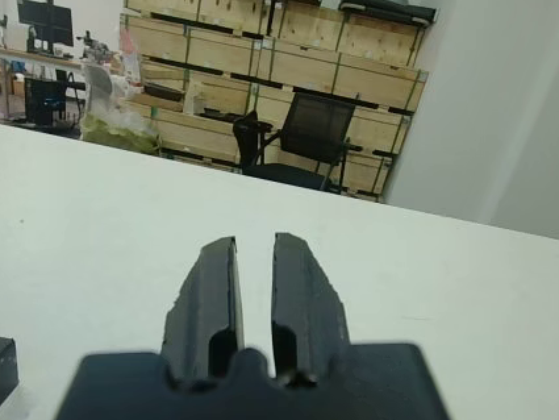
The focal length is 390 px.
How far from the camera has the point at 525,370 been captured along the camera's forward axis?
0.277 meters

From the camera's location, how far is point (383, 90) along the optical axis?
2.484 m

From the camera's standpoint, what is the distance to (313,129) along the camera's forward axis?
2.332m

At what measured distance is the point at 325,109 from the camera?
231.4 cm

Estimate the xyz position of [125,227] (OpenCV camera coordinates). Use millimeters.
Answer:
(-151, 17, 376)

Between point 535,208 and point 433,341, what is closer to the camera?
point 433,341

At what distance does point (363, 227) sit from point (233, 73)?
2.277 m

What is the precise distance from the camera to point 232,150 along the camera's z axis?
2507 mm

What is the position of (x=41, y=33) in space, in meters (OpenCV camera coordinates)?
(-1.856, -1.366, 3.136)

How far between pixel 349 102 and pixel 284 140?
0.484 meters

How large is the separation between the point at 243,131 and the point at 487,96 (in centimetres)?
126.4

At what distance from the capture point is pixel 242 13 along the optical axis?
254.3 centimetres

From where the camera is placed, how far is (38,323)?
212 millimetres

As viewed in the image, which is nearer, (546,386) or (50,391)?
(50,391)

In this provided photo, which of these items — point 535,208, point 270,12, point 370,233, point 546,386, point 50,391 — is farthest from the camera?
point 270,12

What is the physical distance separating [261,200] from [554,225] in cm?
217.8

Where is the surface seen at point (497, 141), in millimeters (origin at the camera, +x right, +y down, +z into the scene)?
(1137, -349, 2160)

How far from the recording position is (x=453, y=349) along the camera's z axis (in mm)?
284

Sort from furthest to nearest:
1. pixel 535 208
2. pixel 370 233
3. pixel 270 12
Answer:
pixel 270 12
pixel 535 208
pixel 370 233

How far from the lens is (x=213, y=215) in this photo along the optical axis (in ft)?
1.516

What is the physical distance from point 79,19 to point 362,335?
12.480ft

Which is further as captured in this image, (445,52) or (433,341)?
(445,52)

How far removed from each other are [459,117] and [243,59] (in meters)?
1.317
